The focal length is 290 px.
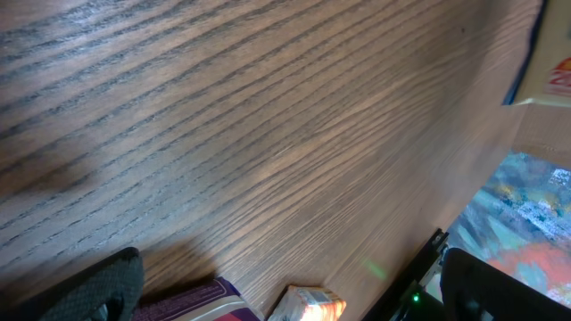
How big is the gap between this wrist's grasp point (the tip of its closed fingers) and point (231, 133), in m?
0.068

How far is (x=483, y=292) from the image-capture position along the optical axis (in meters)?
0.074

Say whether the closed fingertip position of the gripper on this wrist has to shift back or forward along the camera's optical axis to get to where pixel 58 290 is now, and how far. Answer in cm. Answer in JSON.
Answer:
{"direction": "back", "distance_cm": 3.0}

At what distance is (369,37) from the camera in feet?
0.586

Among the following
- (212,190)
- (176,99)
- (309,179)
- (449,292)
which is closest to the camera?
(449,292)

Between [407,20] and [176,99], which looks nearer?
[176,99]

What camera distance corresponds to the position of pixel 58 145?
93 millimetres

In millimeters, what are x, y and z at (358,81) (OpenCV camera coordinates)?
(47, -52, 189)

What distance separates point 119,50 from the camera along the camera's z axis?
94 millimetres

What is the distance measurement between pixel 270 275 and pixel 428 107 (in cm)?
21.6

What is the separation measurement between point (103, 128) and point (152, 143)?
1.8 cm

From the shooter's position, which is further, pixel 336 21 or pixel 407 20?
pixel 407 20

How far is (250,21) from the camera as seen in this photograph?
12.1 centimetres

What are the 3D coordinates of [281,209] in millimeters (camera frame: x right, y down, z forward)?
(-3, 31, 188)

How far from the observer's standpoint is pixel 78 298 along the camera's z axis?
0.067 meters

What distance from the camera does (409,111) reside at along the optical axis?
25.8cm

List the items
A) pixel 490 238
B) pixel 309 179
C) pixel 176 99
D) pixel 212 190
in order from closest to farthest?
pixel 176 99
pixel 212 190
pixel 309 179
pixel 490 238

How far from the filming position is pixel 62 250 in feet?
0.350

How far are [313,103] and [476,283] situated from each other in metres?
0.119

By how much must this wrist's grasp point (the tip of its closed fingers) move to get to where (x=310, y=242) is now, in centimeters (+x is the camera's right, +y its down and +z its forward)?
(2.0, 3.0, 13.5)

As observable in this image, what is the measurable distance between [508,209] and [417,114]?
805 millimetres

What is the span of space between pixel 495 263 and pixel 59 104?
1219 millimetres

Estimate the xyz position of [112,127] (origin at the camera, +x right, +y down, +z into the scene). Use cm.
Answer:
(-6.2, -1.2, 10.2)

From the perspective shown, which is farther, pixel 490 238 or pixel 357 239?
pixel 490 238

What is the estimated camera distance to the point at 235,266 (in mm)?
179

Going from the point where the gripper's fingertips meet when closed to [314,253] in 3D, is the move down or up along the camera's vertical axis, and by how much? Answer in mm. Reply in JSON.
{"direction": "down", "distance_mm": 44}

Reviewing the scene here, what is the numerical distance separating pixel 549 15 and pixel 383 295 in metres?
0.489
